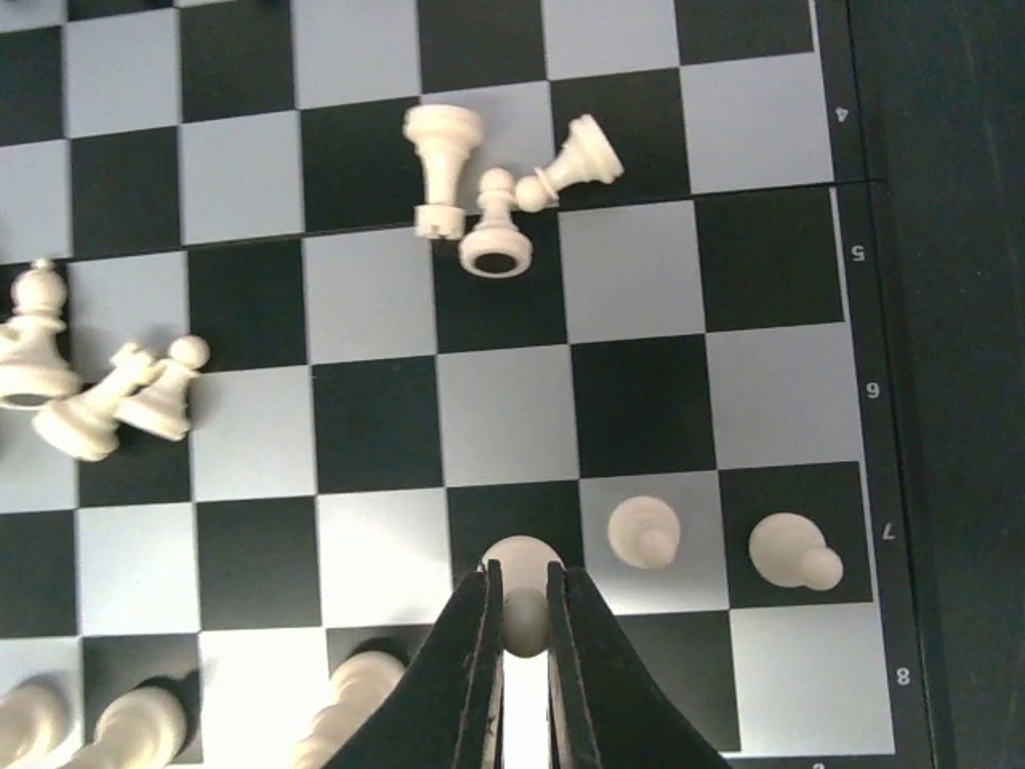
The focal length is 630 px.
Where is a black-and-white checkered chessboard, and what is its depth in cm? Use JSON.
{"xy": [404, 412], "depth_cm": 15.0}
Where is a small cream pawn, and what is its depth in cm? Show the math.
Location: (497, 249)
Edge pixels: (495, 169), (495, 277)
Size in pixels = 277 - 169 = 108 px
True size ≈ 2.5 cm
Distance = focal length × true size / size in pixels = 630 × 2.5 / 108 = 14.6 cm
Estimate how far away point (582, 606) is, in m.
0.077
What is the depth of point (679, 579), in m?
0.142
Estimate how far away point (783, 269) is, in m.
0.144
